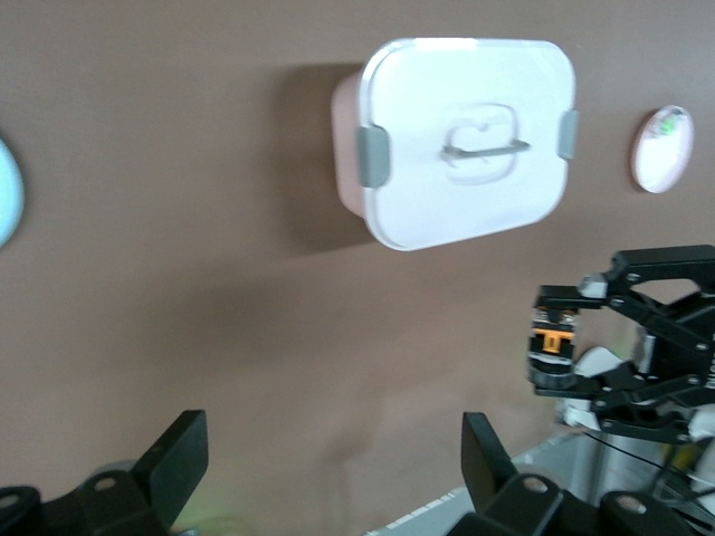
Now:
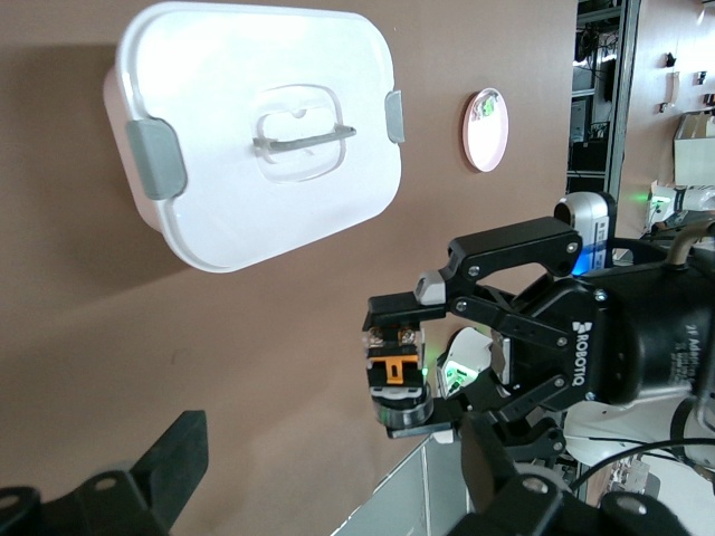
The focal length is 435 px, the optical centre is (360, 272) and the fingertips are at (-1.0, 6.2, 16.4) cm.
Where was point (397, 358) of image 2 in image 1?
[556, 332]
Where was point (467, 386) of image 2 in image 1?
[606, 372]
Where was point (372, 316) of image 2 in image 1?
[541, 298]
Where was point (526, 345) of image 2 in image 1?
[668, 344]
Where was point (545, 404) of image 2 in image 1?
[676, 398]
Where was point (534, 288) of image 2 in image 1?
[683, 301]
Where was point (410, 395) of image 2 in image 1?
[561, 363]
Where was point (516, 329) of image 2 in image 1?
[661, 329]
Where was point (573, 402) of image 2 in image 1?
[703, 402]
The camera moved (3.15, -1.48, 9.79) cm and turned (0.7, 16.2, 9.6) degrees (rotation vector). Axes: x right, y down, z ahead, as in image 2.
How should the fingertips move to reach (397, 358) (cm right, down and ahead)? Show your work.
Match in image 1: (556, 332)
Lens distortion: small
Without the rotation = (556, 332) rotated by (-0.7, -16.2, -9.6) degrees = (429, 311)
Disparity in y = 311 - 358 = -47 px
Pixels from centre = 311 - 272 = 39 px
Depth = (focal length * move down - pixels from centre * move ahead) / disparity = (435 * (-1.48) - 39 * 9.79) / (-47) = (-643.8 - 381.81) / (-47) = -1025.61 / (-47) = 21.8 cm
Right of the camera = (x - centre x) * depth / focal length = (397 - 360) * 21.8 / 435 = 1.9 cm
Down from the camera = (y - centre y) * depth / focal length = (358 - 272) * 21.8 / 435 = 4.3 cm
From the fingertips = (right, down, depth) - fingertips = (1.9, 4.3, 21.8) - (-1.0, 6.2, 16.4) = (2.9, -1.9, 5.4) cm
Is that point where the fingertips would close? no
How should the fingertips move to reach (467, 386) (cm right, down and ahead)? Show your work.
Match in image 1: (606, 372)
Lens distortion: small
Without the rotation = (606, 372) rotated by (-0.7, -16.2, -9.6) degrees = (475, 338)
Disparity in y = 338 - 386 = -48 px
Pixels from centre = 338 - 272 = 66 px
Depth = (focal length * move down - pixels from centre * move ahead) / disparity = (435 * (-1.48) - 66 * 9.79) / (-48) = (-643.8 - 646.14) / (-48) = -1289.94 / (-48) = 26.9 cm
Right of the camera = (x - centre x) * depth / focal length = (467 - 360) * 26.9 / 435 = 6.6 cm
Down from the camera = (y - centre y) * depth / focal length = (386 - 272) * 26.9 / 435 = 7.0 cm
From the fingertips = (right, down, depth) - fingertips = (6.6, 7.0, 26.9) - (-1.0, 6.2, 16.4) = (7.6, 0.8, 10.5) cm
Is that point where the fingertips would close? no
